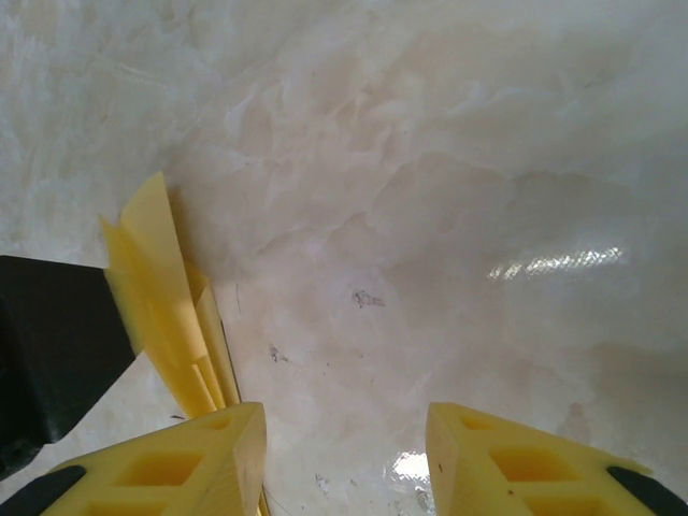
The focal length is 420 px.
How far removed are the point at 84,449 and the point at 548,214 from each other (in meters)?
0.33

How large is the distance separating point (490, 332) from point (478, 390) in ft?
0.06

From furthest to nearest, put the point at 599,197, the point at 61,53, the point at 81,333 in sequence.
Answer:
1. the point at 61,53
2. the point at 81,333
3. the point at 599,197

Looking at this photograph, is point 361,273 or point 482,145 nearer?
point 482,145

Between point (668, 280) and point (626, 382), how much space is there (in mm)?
27

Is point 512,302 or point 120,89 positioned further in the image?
point 120,89

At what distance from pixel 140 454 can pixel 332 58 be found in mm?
142

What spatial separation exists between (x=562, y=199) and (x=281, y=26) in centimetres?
13.0

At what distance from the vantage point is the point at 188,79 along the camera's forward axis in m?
0.21

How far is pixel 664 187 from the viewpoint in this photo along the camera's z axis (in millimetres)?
100

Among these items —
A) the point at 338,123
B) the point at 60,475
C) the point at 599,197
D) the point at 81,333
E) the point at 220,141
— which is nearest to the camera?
the point at 60,475

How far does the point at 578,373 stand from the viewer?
0.366 ft

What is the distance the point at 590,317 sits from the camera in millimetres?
110

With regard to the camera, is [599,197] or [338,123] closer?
[599,197]

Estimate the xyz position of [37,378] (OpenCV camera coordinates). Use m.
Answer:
(-0.086, 0.033, 0.118)

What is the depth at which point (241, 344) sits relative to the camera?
0.19 metres

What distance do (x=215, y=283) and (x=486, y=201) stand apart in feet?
0.42

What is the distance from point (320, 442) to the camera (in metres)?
0.16

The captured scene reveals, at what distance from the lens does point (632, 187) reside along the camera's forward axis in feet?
0.34

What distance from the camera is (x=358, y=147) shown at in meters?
0.15

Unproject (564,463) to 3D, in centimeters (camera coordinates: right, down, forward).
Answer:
(3.5, 3.2, 6.7)

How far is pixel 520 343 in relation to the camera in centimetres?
12.0

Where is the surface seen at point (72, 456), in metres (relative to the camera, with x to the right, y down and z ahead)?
(-0.197, 0.140, 0.303)
